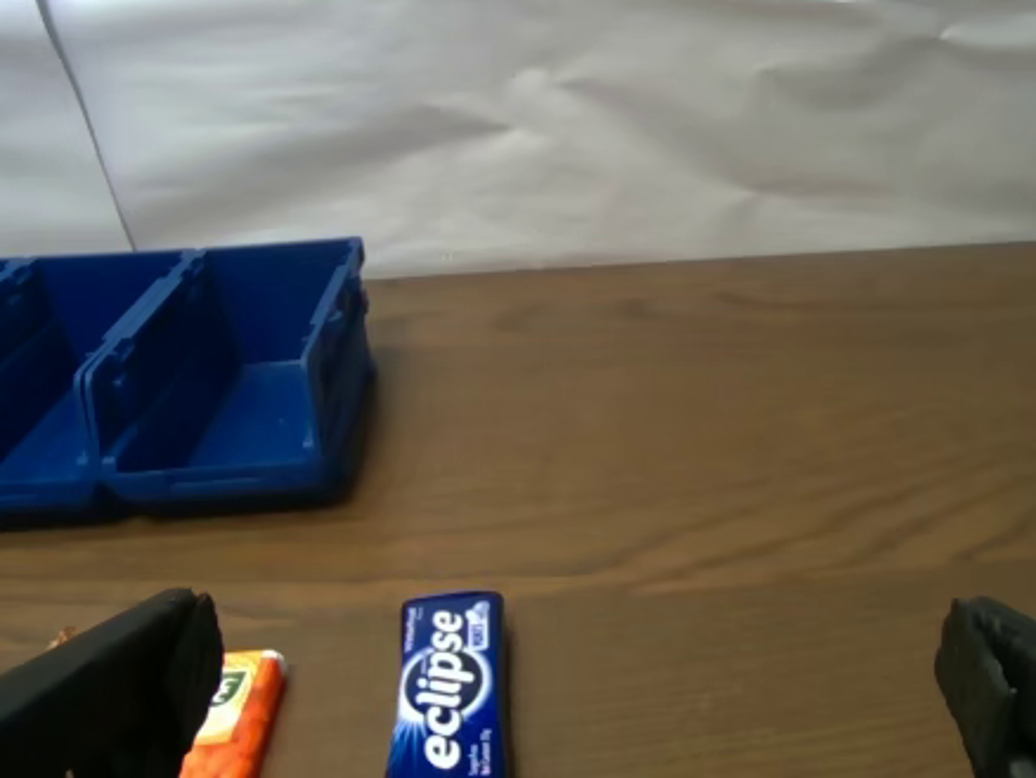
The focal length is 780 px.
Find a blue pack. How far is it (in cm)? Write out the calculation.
Position in the image: (452, 684)
Opposite edges: (400, 684), (507, 684)
Size in pixels = 507 - 400 = 107 px
Real size: about 3.6 cm
Distance from the camera = focal length * real size / size in pixels = 780 * 3.6 / 107 = 26.2 cm
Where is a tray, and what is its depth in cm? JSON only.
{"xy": [240, 433], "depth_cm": 42.9}
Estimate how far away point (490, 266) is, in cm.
61.4
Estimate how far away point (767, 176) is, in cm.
59.8
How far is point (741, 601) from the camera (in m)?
0.319
